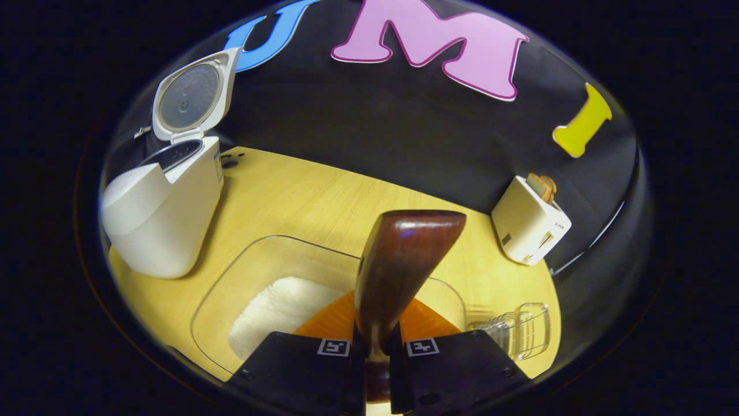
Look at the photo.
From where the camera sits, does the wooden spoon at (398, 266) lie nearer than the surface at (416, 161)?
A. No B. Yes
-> B. Yes
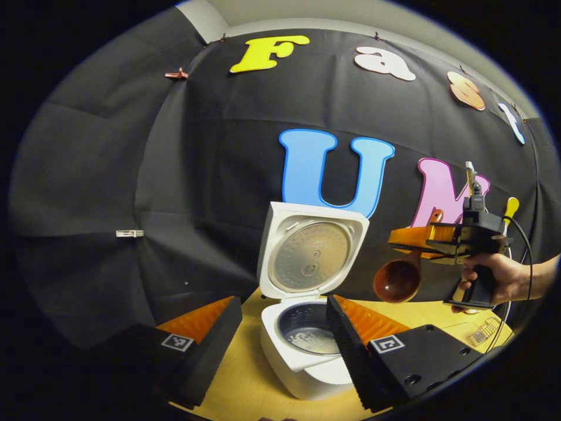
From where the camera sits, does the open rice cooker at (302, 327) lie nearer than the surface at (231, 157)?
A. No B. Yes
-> B. Yes
